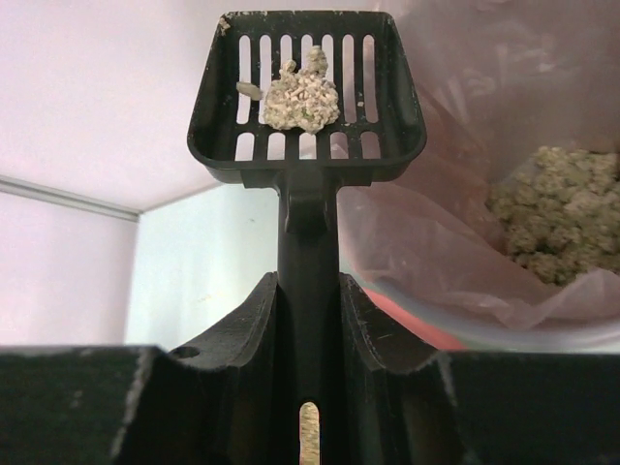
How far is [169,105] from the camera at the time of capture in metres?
0.56

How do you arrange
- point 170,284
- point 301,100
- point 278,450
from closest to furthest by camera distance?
point 278,450, point 301,100, point 170,284

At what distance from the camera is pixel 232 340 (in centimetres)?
8.1

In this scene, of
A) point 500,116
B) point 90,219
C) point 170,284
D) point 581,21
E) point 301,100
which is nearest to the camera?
point 301,100

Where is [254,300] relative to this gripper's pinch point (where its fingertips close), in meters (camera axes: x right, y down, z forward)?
(-0.016, 0.002, -0.040)

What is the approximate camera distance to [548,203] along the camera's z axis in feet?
1.30

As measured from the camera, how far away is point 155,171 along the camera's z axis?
31.08 inches

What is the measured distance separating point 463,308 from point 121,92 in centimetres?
53.2

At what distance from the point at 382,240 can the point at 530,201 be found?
25.7 centimetres

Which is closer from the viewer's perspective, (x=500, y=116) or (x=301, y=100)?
(x=301, y=100)

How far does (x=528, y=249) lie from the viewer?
37.8 centimetres

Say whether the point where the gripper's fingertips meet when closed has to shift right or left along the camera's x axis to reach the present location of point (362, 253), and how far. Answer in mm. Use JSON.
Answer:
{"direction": "right", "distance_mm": 32}

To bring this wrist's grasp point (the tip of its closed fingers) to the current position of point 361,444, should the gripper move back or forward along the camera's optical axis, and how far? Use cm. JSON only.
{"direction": "back", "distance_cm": 7.2}

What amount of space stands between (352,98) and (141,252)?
0.91 meters

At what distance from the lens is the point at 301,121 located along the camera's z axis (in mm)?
184

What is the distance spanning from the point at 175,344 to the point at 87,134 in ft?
1.47

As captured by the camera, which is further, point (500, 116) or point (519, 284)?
point (500, 116)

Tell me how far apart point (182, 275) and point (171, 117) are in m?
0.38

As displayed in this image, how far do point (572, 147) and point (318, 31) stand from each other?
13.03 inches

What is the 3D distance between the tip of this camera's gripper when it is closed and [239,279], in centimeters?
59.3

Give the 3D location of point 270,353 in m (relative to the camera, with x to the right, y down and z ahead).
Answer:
(-0.012, 0.032, 0.102)

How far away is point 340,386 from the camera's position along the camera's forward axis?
11.2 cm

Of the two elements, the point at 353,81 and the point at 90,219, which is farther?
the point at 90,219

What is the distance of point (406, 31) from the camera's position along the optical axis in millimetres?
275

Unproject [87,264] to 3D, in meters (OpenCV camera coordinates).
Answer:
(-0.574, 0.075, 0.950)

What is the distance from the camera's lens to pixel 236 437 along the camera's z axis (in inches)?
2.61

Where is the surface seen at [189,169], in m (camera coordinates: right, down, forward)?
(-0.255, -0.135, 0.772)
